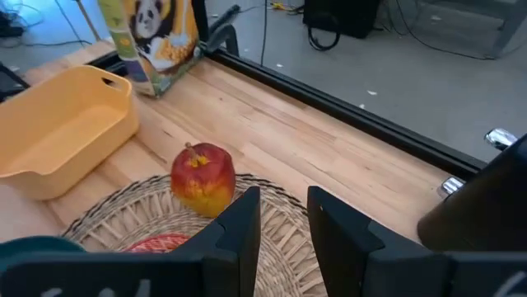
**Question:** If someone accidentally deleted half the image and the part of the cereal box at 152,41 vanished, which half went, left or right?
(1) left
(2) right
**Answer:** (1) left

**Question:** A puck slides from the cereal box at 152,41 horizontally toward the right border of the image. Will it go over the image's central vertical line?
(1) no
(2) yes
**Answer:** (2) yes

**Question:** From the camera's view, to which side is the red apple at 202,178 displaced from the gripper, right or left?
(1) right
(2) left
**Answer:** (2) left

